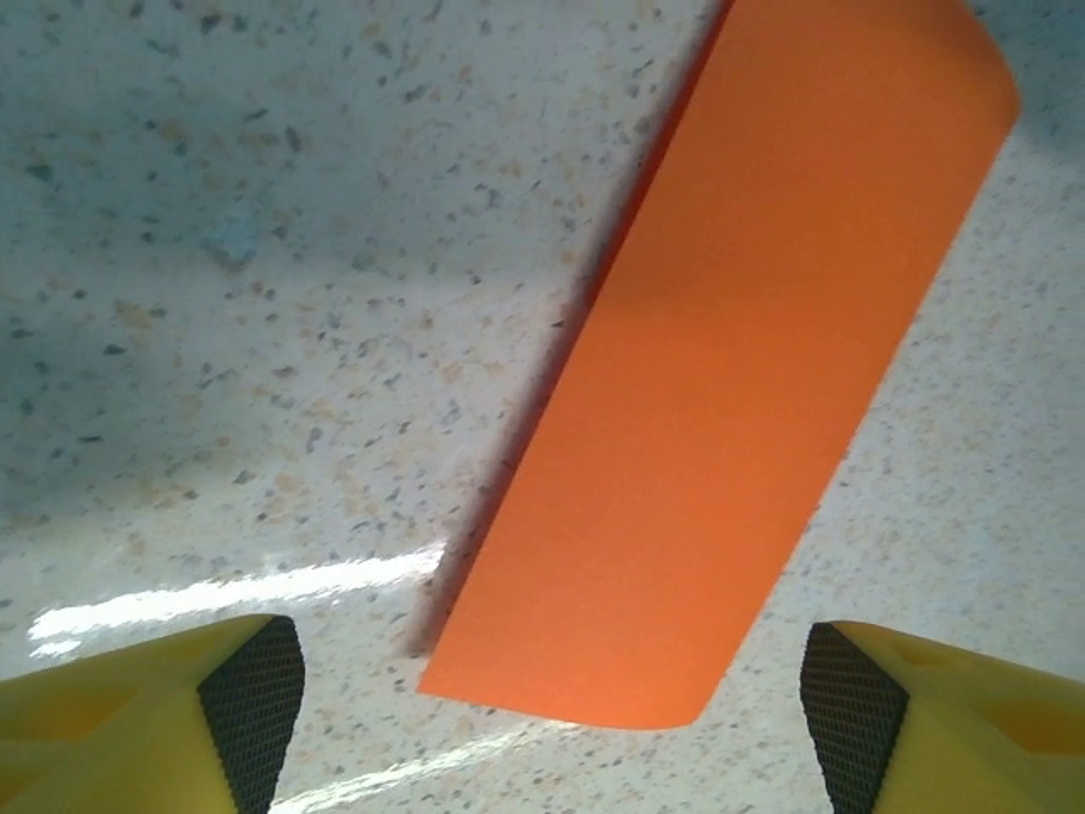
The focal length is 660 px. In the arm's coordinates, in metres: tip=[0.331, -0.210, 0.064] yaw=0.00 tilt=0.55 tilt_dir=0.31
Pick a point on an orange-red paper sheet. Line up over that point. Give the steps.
Orange-red paper sheet: pixel (841, 131)
Where the gripper would land: (423, 502)
Error right in the picture ~ 0.107 m
Error up in the picture ~ 0.075 m
Picture right, in the arm's axes = (cos(yaw), sin(yaw)) = (cos(0.00), sin(0.00)) = (1.000, 0.000)
Picture up, in the arm's axes = (-sin(yaw), cos(yaw)) = (0.000, 1.000)
Move = error right * picture right + error up * picture up = 0.107 * (1.000, 0.000) + 0.075 * (0.000, 1.000) = (0.107, 0.075) m
Target = tip + move = (0.331, -0.210) + (0.107, 0.075) = (0.438, -0.135) m
Distance to move = sqrt(0.107**2 + 0.075**2) = 0.131 m
Lined up before moving (within 0.02 m)? 0.131 >= 0.02, so no
